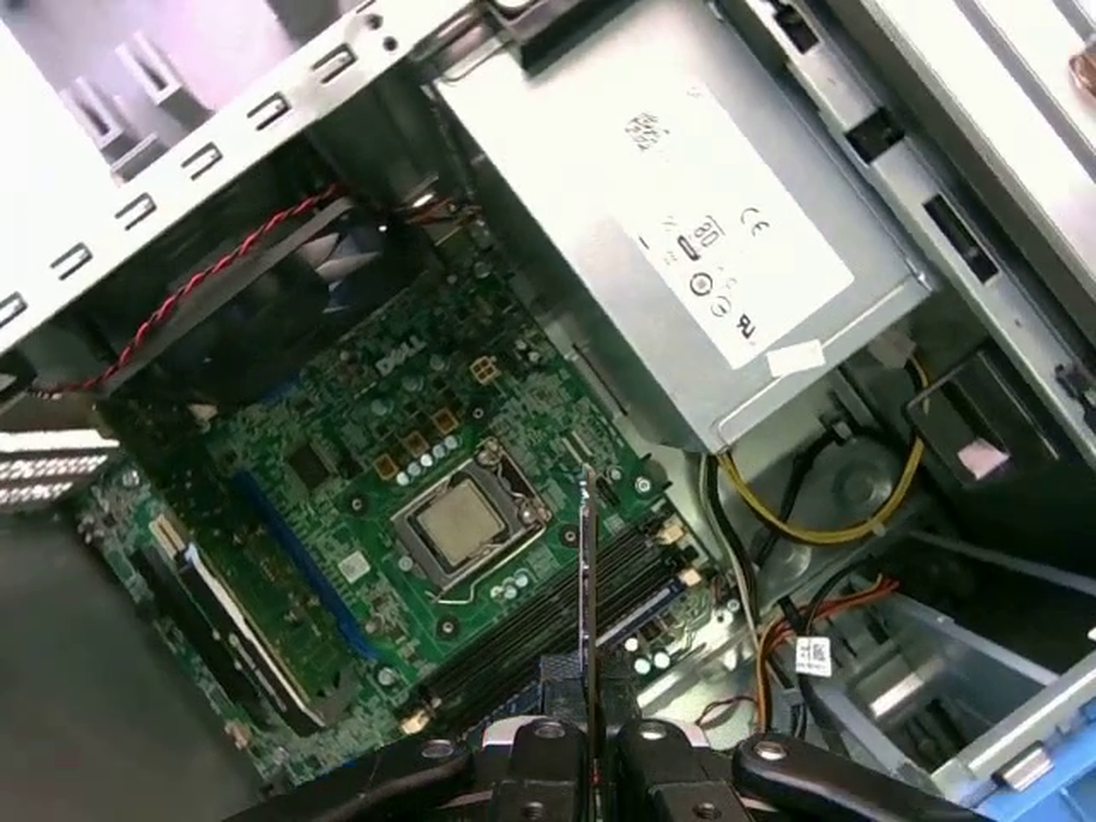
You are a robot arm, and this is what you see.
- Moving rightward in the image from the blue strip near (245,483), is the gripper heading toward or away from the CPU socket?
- toward
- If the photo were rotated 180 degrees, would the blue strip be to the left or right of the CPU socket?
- right
